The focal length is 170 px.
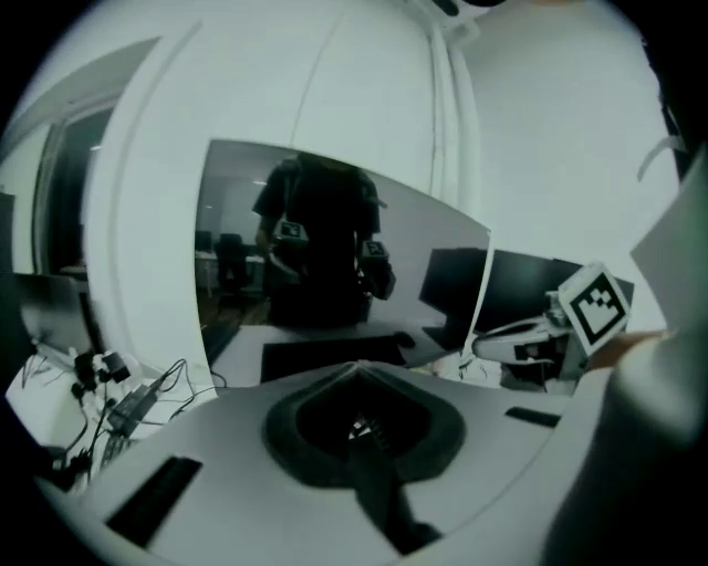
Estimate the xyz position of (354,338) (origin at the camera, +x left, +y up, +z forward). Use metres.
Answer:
(0.001, -0.092, 0.268)

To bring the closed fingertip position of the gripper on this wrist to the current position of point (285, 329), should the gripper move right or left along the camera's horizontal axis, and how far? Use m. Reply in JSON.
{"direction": "left", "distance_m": 0.104}

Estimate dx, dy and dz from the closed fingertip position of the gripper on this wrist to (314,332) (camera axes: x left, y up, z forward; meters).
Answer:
(0.067, -0.019, 0.127)

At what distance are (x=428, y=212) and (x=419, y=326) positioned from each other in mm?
222

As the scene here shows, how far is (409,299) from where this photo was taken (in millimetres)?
294

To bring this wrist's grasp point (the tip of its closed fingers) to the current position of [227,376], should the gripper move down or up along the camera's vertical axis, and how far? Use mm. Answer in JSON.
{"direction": "down", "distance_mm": 87}

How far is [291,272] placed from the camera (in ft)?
0.663

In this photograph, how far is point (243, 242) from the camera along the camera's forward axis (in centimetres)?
17.0

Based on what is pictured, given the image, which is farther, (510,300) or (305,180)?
(510,300)

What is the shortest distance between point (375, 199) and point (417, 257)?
0.121 metres

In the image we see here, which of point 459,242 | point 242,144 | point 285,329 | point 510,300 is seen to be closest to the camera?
point 242,144

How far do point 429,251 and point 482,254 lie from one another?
21.5 cm

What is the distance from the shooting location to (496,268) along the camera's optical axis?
1.579 ft

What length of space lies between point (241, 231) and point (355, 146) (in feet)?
1.368

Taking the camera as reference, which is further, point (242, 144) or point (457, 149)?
point (457, 149)

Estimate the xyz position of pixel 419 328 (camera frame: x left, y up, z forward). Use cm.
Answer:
(-13.5, -9.5, 32.9)

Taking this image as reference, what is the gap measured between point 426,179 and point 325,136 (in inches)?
14.89

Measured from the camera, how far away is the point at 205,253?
0.154 metres

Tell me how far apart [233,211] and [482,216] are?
1.038 m

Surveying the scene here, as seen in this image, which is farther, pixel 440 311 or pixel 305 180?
pixel 440 311

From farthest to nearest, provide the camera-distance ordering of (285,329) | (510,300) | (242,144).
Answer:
(510,300) > (285,329) > (242,144)

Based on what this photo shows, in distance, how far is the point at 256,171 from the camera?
0.505 feet

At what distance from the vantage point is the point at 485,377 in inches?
17.55

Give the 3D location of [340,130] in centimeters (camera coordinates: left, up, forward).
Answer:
(4.1, 41.7, 36.1)

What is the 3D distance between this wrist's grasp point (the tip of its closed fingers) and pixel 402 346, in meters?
0.240

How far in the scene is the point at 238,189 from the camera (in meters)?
0.152

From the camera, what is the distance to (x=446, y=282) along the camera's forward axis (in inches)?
12.84
